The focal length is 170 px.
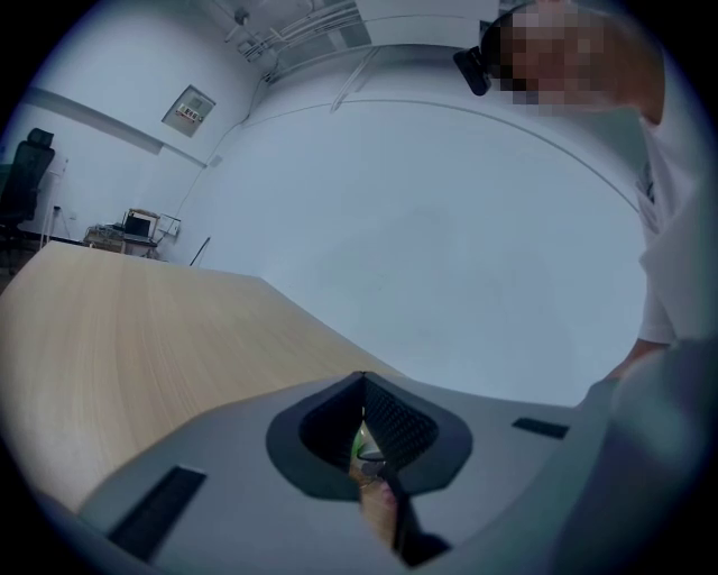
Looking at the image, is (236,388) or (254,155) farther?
(254,155)

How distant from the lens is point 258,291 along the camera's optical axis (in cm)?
72.1

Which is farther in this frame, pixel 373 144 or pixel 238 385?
pixel 373 144

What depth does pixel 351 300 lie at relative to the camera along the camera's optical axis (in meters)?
0.733

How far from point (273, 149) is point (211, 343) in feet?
5.151

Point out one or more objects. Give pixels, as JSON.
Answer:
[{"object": "table", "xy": [136, 326]}]

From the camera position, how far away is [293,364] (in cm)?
38.6

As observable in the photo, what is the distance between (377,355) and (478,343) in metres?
0.400

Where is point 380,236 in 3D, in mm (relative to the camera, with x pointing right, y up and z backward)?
(96, 222, -716)

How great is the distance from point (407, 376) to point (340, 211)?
2.655 feet

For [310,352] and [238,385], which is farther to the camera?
[310,352]

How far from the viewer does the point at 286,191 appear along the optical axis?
96.0 centimetres

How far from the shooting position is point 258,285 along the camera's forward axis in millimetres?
794

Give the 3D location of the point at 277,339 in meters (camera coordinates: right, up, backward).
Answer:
(-0.236, -0.153, -0.452)

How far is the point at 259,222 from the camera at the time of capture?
3.326ft

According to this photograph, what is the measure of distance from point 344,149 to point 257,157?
0.971 m

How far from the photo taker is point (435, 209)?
646 millimetres

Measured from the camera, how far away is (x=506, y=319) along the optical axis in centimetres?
51.8
